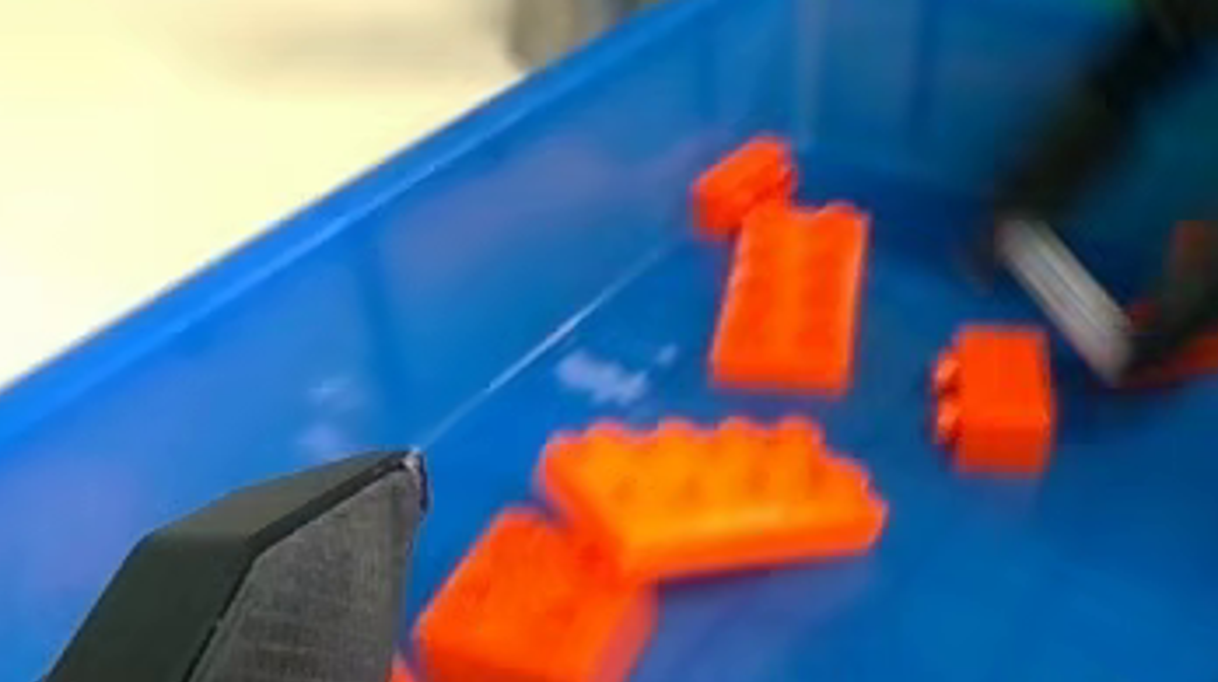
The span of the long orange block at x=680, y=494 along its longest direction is 58 millimetres.
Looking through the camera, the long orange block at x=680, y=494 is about 241 millimetres away.
